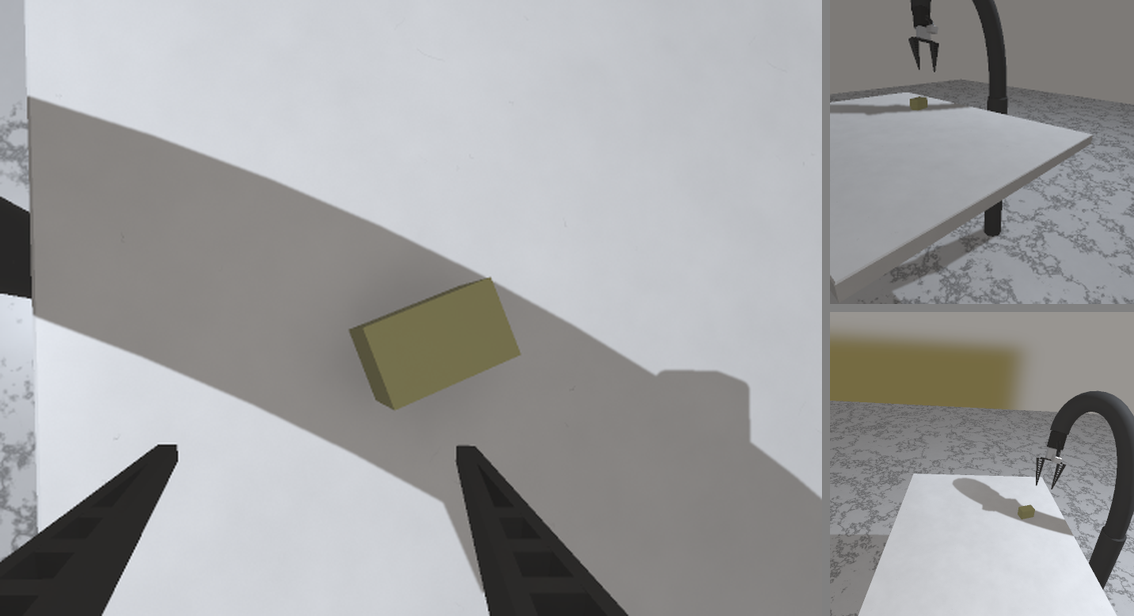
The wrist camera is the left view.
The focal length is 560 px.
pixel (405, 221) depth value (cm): 27.4
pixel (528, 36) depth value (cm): 29.7
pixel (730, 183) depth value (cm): 32.4
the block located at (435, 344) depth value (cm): 23.3
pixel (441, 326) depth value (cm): 23.4
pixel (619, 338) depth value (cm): 30.0
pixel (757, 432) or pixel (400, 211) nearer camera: pixel (400, 211)
